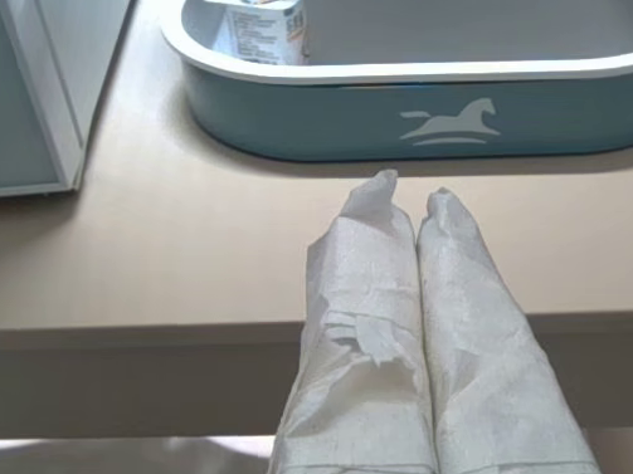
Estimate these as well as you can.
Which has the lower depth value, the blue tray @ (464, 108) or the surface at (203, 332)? surface at (203, 332)
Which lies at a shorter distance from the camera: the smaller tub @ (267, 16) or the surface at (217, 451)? smaller tub @ (267, 16)
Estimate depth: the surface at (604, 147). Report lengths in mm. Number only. 483
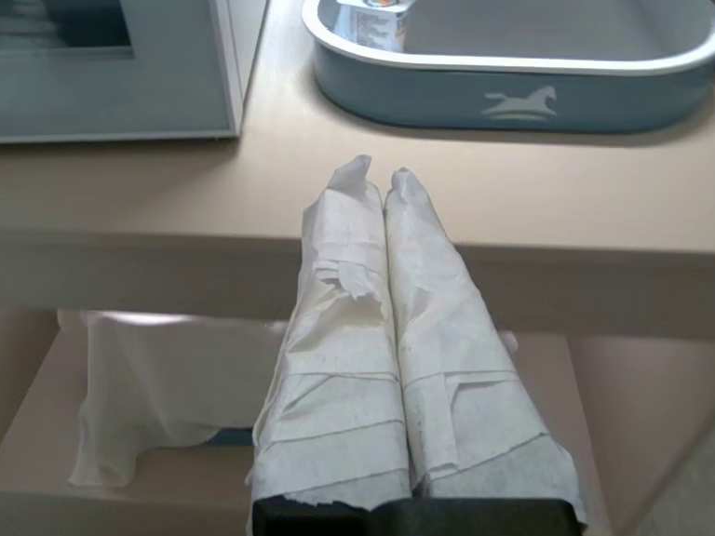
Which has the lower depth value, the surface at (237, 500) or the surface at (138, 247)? surface at (138, 247)
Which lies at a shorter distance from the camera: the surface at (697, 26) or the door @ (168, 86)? door @ (168, 86)
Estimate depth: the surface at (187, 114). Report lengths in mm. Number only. 448
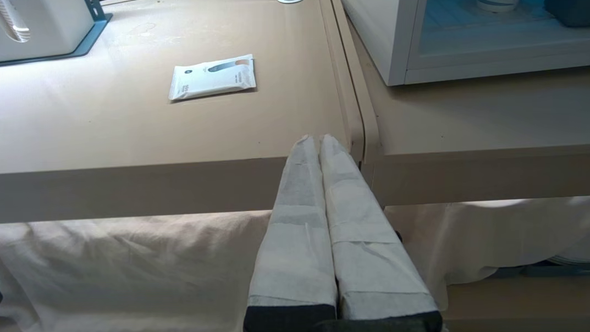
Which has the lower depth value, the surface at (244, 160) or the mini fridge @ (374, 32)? surface at (244, 160)
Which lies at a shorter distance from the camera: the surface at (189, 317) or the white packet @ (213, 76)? white packet @ (213, 76)
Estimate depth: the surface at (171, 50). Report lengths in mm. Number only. 620
